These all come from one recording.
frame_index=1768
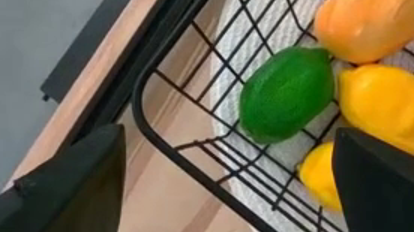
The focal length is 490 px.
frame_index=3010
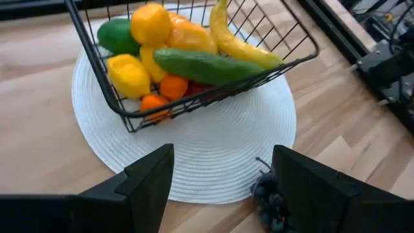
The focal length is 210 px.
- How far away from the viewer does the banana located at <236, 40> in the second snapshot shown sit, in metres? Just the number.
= 0.346
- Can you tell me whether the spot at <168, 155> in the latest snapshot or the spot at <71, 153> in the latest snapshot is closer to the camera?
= spot at <168, 155> in the latest snapshot
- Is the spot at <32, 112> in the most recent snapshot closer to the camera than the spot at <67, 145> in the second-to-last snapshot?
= yes
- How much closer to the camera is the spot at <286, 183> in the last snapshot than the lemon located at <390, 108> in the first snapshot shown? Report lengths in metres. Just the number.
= 0.194
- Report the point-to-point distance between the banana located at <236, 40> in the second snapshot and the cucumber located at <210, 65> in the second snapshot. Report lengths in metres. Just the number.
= 0.096
